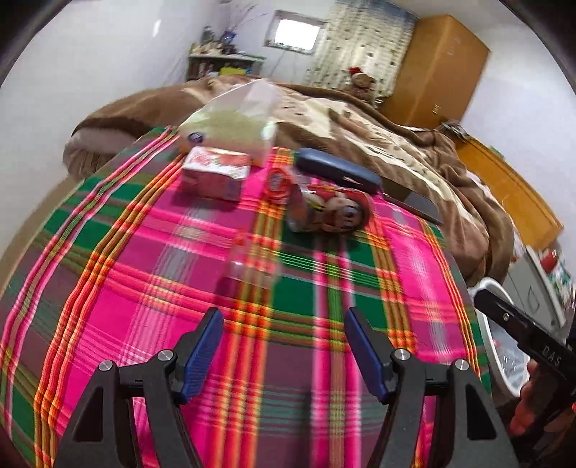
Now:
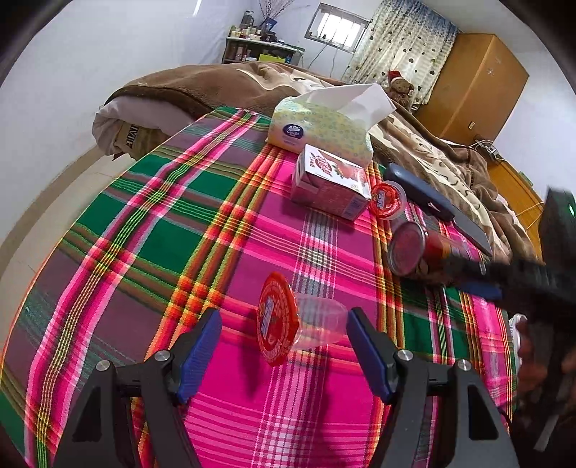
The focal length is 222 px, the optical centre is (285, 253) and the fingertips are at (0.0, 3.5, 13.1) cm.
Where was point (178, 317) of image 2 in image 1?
[87, 277]
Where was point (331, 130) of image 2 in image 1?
[227, 129]
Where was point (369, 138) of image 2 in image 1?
[273, 129]
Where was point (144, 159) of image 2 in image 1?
[88, 180]
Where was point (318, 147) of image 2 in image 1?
[212, 146]
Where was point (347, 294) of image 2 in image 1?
[210, 258]
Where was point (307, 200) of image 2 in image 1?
[192, 190]
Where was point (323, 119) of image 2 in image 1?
[220, 122]
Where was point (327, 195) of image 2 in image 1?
[205, 183]
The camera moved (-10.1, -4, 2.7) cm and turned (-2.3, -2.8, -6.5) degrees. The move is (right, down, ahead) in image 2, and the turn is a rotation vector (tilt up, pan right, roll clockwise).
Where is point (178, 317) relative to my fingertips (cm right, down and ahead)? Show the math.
In image 1: (87, 277)
Lens distortion: too large to triangulate
Estimated depth ≈ 11.2 cm
Right of the camera ≈ -6.1 cm
Down from the camera ≈ 3.7 cm
From the fingertips = (right, down, depth) - fingertips = (-6.1, 3.7, 11.2) - (0.0, 3.5, 13.1) = (-6.1, 0.2, -1.9) cm
Would the fingertips close on that exact spot? no
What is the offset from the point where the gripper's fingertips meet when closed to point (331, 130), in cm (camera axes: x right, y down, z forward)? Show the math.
In image 1: (227, 129)
Lens distortion: too large to triangulate
Estimated depth ≈ 23.5 cm
Right of the camera ≈ 5.6 cm
Down from the camera ≈ -14.9 cm
From the fingertips = (right, down, depth) - fingertips = (5.6, -14.9, 23.5) - (0.0, 3.5, 13.1) = (5.6, -18.4, 10.4) cm
Would the fingertips close on that exact spot? no
